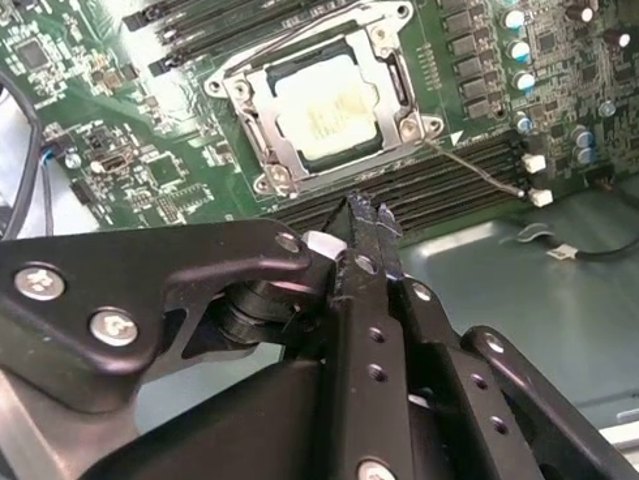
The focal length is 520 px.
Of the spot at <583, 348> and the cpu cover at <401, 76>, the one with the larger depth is the cpu cover at <401, 76>.
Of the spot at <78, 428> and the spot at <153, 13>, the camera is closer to the spot at <78, 428>.
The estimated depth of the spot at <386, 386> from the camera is 3.1 inches.
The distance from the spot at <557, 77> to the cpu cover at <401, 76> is 2.9 inches.
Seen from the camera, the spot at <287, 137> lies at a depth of 10.1 inches.
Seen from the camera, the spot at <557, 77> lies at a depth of 9.7 inches.
